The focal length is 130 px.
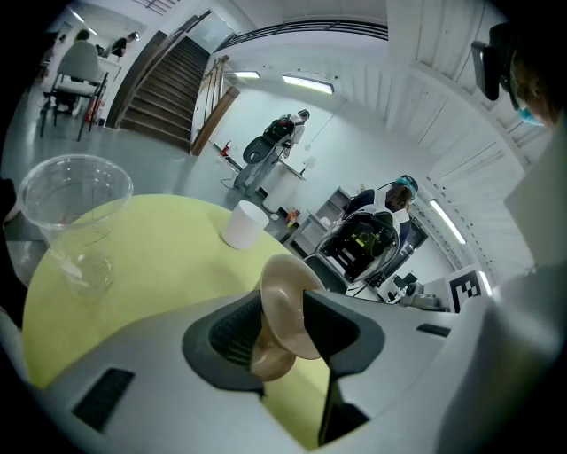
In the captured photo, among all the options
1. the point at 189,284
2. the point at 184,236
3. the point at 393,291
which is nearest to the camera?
the point at 189,284

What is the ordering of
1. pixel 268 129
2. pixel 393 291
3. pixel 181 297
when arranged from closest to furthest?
pixel 181 297 → pixel 268 129 → pixel 393 291

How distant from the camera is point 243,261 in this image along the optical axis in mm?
285

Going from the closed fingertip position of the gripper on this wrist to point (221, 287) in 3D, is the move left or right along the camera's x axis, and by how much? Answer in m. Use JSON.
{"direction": "left", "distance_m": 0.109}

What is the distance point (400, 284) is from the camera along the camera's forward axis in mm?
2827

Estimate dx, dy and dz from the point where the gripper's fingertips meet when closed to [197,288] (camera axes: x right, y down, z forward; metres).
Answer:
(-0.136, 0.041, 0.060)

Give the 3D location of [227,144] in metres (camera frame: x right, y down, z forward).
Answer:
(-1.412, -2.078, 2.951)

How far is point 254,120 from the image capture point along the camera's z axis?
2725 mm

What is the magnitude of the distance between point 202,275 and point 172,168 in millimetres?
1529

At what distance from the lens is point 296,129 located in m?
1.608

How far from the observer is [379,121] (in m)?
1.608

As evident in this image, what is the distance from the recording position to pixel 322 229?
6.048 feet

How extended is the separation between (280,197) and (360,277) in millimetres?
1604

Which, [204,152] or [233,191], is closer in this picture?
[233,191]

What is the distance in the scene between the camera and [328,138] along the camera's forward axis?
80.10 inches

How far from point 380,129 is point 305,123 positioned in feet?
4.493

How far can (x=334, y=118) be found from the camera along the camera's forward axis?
1960mm

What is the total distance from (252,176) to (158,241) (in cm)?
192.9

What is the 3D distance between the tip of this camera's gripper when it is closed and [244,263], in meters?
0.196

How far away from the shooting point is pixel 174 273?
0.527 ft

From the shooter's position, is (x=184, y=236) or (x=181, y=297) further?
(x=184, y=236)

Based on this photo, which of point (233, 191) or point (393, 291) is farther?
point (393, 291)

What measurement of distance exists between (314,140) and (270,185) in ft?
3.850

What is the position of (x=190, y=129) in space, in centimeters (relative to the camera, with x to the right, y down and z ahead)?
(-155.4, -163.9, 170.2)

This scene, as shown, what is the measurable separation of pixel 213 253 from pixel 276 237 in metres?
1.330

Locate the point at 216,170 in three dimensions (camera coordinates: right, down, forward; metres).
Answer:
(-1.056, -0.880, 1.921)

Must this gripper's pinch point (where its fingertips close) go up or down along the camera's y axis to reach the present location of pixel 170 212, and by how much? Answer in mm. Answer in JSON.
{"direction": "up", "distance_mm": 82}
